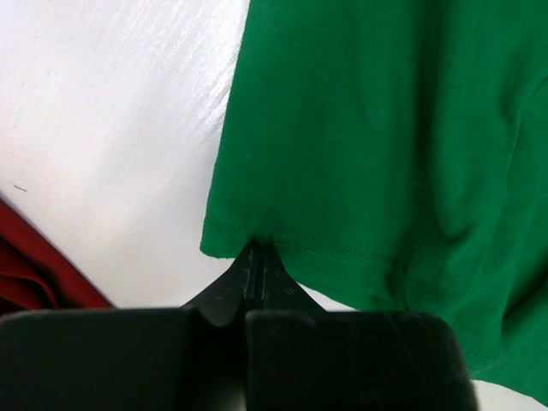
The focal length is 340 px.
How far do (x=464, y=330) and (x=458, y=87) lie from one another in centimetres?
10.4

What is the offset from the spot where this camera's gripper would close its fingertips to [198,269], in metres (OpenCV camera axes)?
(-0.035, 0.014, 0.024)

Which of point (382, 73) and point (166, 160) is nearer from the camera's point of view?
point (382, 73)

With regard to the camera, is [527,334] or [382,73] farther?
[527,334]

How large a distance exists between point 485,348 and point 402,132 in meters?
0.11

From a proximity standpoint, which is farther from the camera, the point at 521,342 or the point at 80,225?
the point at 80,225

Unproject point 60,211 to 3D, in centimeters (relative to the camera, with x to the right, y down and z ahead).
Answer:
(-10.9, 0.1, 16.8)

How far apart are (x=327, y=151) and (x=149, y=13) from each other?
7.7 cm

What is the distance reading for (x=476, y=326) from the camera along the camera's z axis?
145mm

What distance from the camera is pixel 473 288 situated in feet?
0.44

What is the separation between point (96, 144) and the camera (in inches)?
5.65

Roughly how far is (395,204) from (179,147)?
0.293ft

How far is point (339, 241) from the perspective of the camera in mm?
141

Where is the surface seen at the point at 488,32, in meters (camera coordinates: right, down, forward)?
(0.062, -0.052, 0.097)

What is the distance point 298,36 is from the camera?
4.16 inches

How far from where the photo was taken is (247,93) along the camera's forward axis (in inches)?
4.59

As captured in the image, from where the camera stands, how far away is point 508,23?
0.316 feet

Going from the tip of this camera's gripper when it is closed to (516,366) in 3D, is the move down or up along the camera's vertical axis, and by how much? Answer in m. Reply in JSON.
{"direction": "down", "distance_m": 0.059}

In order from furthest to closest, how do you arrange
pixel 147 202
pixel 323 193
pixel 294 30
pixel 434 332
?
1. pixel 147 202
2. pixel 323 193
3. pixel 294 30
4. pixel 434 332

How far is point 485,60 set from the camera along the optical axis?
0.10m

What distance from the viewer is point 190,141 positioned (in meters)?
0.14

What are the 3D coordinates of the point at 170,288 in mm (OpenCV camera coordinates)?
(-58, 43, 185)

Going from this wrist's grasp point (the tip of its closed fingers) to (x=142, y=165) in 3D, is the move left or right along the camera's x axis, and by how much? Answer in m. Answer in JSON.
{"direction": "left", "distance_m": 0.052}

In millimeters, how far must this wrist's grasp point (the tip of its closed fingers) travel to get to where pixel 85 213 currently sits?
92

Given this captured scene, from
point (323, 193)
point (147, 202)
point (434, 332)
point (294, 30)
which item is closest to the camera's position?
point (434, 332)

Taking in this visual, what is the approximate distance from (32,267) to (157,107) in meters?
0.12

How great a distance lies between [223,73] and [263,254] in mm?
67
